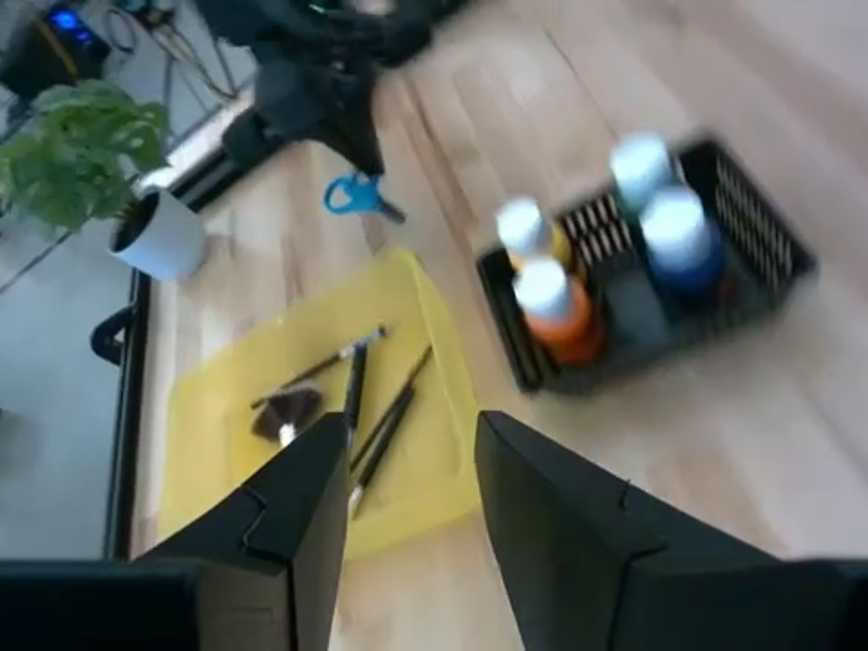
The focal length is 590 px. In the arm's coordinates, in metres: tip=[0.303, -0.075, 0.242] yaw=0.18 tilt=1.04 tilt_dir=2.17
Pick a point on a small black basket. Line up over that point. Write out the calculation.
Small black basket: pixel (632, 308)
Spot straight below the gripper: (679, 596)
Error right in the image ≈ 0.015 m, ignoring height (the point only appears left of the landing spot because of the viewpoint)
Error up in the image ≈ 0.167 m
Image right, in the arm's axes = (cos(yaw), sin(yaw)) = (cos(0.18), sin(0.18)) = (0.984, 0.179)
Image up, in the arm's axes = (-sin(yaw), cos(yaw)) = (-0.179, 0.984)
Move = error right × image right + error up × image up = 0.015 × (0.984, 0.179) + 0.167 × (-0.179, 0.984) = (-0.015, 0.167) m
Target = tip + move = (0.303, -0.075) + (-0.015, 0.167) = (0.288, 0.092) m
Length of the move = √((-0.015)² + 0.167²) = 0.168 m
Lined up already (within 0.02 m)? 0.168 ≥ 0.02, so no
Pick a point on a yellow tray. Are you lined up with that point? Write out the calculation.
Yellow tray: pixel (322, 317)
Spot straight below the gripper: (679, 596)
Error right in the image ≈ -0.200 m
Error up in the image ≈ 0.215 m
Image right, in the arm's axes = (cos(yaw), sin(yaw)) = (cos(0.18), sin(0.18)) = (0.984, 0.179)
Image up, in the arm's axes = (-sin(yaw), cos(yaw)) = (-0.179, 0.984)
Move = error right × image right + error up × image up = -0.200 × (0.984, 0.179) + 0.215 × (-0.179, 0.984) = (-0.235, 0.176) m
Target = tip + move = (0.303, -0.075) + (-0.235, 0.176) = (0.068, 0.101) m
Length of the move = √((-0.235)² + 0.176²) = 0.294 m
Lined up (within 0.02 m)? 0.294 ≥ 0.02, so no
